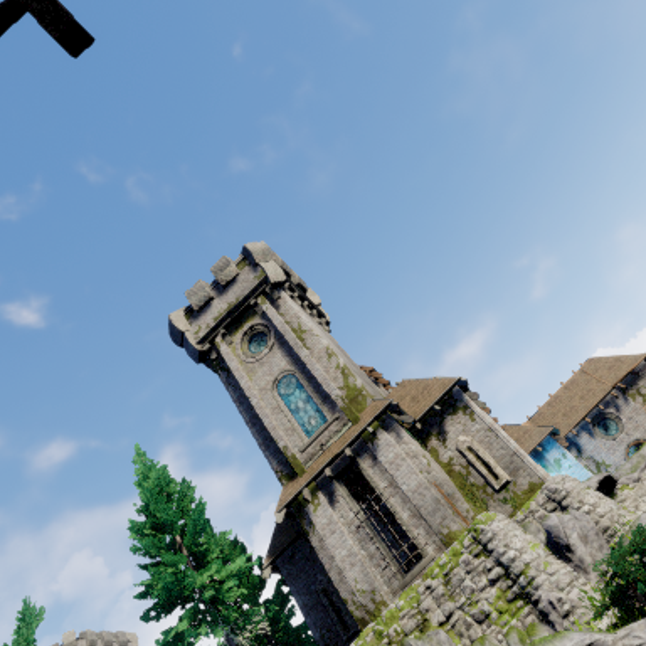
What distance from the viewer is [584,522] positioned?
1989 centimetres

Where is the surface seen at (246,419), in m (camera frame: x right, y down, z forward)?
(-4.01, 4.76, 28.53)

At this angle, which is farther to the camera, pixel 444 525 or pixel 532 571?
pixel 444 525

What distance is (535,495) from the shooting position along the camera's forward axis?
918 inches

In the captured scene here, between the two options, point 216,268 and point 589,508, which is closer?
point 589,508

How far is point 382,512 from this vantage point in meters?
25.2

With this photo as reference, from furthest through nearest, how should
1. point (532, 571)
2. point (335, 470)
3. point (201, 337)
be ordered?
point (201, 337) → point (335, 470) → point (532, 571)

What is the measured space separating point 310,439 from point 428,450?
5570mm

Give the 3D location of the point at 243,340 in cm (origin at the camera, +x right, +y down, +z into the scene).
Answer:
(-463, 80, 3104)

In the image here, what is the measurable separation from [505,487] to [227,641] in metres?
13.1

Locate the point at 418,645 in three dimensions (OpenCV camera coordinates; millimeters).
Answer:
(3009, 10159, 18910)

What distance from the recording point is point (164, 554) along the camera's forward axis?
25.1 m

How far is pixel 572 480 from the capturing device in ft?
74.4

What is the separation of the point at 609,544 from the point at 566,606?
4257 millimetres

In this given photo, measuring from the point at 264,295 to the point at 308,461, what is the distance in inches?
407

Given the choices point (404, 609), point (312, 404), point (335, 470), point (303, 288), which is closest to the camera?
point (404, 609)

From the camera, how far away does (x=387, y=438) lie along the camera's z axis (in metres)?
24.1

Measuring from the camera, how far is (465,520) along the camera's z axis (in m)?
21.4

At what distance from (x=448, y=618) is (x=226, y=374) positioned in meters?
16.1

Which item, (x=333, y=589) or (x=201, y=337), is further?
(x=201, y=337)

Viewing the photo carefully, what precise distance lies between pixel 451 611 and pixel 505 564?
2.52 meters

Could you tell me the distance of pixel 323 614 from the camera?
25549 millimetres

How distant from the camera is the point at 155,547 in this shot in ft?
81.6
